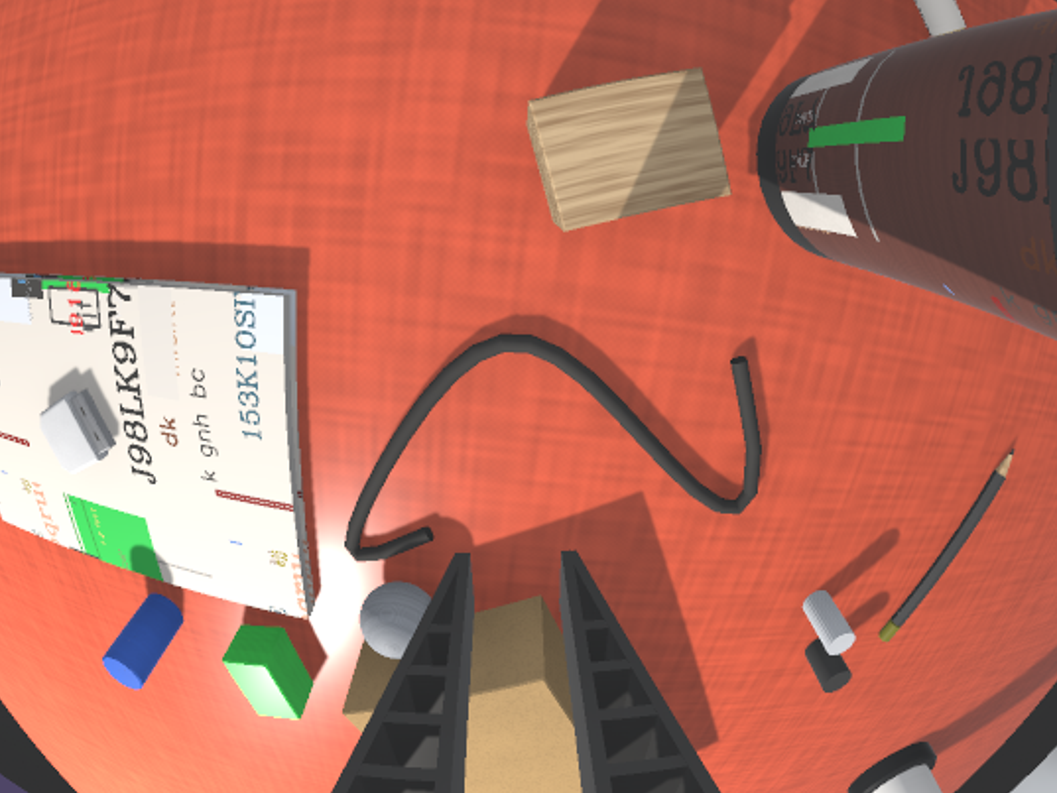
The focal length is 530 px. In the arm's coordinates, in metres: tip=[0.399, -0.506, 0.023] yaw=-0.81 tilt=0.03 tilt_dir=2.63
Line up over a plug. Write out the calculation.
Plug: pixel (75, 431)
Spot straight below the gripper: (518, 436)
Gap right in the image ≈ -0.189 m
Gap up in the image ≈ 0.009 m
Image right, in the arm's axes = (cos(yaw), sin(yaw)) = (cos(-0.81), sin(-0.81)) = (0.689, -0.724)
Image up, in the arm's axes = (-sin(yaw), cos(yaw)) = (0.724, 0.689)
Move = gap right * image right + gap up * image up = -0.189 * (0.689, -0.724) + 0.009 * (0.724, 0.689) = (-0.124, 0.143) m
Target = tip + move = (0.399, -0.506) + (-0.124, 0.143) = (0.275, -0.363) m
Length of the move = sqrt((-0.124)^2 + 0.143^2) = 0.189 m
Lined up before the move (within 0.02 m)? 0.189 >= 0.02, so no
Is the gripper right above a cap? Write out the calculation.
Cap: pixel (829, 622)
Spot straight below the gripper: (518, 436)
Gap right in the image ≈ 0.144 m
Gap up in the image ≈ -0.093 m
Image right, in the arm's axes = (cos(yaw), sin(yaw)) = (cos(-0.81), sin(-0.81)) = (0.689, -0.724)
Image up, in the arm's axes = (-sin(yaw), cos(yaw)) = (0.724, 0.689)
Move = gap right * image right + gap up * image up = 0.144 * (0.689, -0.724) + (-0.093) * (0.724, 0.689) = (0.032, -0.168) m
Target = tip + move = (0.399, -0.506) + (0.032, -0.168) = (0.431, -0.674) m
Length of the move = sqrt(0.032^2 + (-0.168)^2) = 0.171 m
Lined up (within 0.02 m)? 0.171 >= 0.02, so no
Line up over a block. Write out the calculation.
Block: pixel (626, 148)
Spot straight below the gripper: (518, 436)
Gap right in the image ≈ 0.027 m
Gap up in the image ≈ 0.096 m
Image right, in the arm's axes = (cos(yaw), sin(yaw)) = (cos(-0.81), sin(-0.81)) = (0.689, -0.724)
Image up, in the arm's axes = (-sin(yaw), cos(yaw)) = (0.724, 0.689)
Move = gap right * image right + gap up * image up = 0.027 * (0.689, -0.724) + 0.096 * (0.724, 0.689) = (0.088, 0.047) m
Target = tip + move = (0.399, -0.506) + (0.088, 0.047) = (0.487, -0.459) m
Length of the move = sqrt(0.088^2 + 0.047^2) = 0.100 m
Lined up before the move (within 0.02 m)? 0.100 >= 0.02, so no
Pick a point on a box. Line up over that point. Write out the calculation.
Box: pixel (508, 731)
Spot straight below the gripper: (518, 436)
Gap right in the image ≈ -0.006 m
Gap up in the image ≈ -0.113 m
Image right, in the arm's axes = (cos(yaw), sin(yaw)) = (cos(-0.81), sin(-0.81)) = (0.689, -0.724)
Image up, in the arm's axes = (-sin(yaw), cos(yaw)) = (0.724, 0.689)
Move = gap right * image right + gap up * image up = -0.006 * (0.689, -0.724) + (-0.113) * (0.724, 0.689) = (-0.086, -0.074) m
Target = tip + move = (0.399, -0.506) + (-0.086, -0.074) = (0.313, -0.580) m
Length of the move = sqrt((-0.086)^2 + (-0.074)^2) = 0.113 m
Lined up before the move (within 0.02 m)? 0.113 >= 0.02, so no
